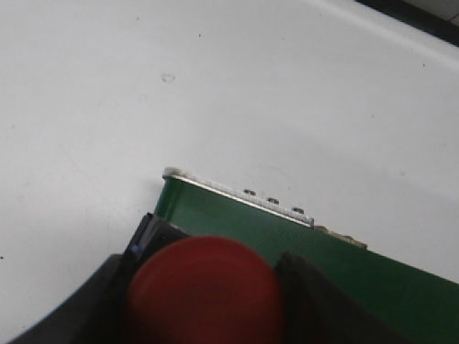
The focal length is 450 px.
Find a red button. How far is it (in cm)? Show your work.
Location: (206, 316)
Endpoints: (126, 321), (283, 321)
Span in the image = 283 − 126 = 157 px
Physical span ≈ 3.7 cm
Distance from the camera = focal length × physical span / span in the image = 450 × 3.7 / 157 = 10.6 cm
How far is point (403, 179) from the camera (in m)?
0.32
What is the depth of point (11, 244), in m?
0.27
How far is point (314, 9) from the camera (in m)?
0.34
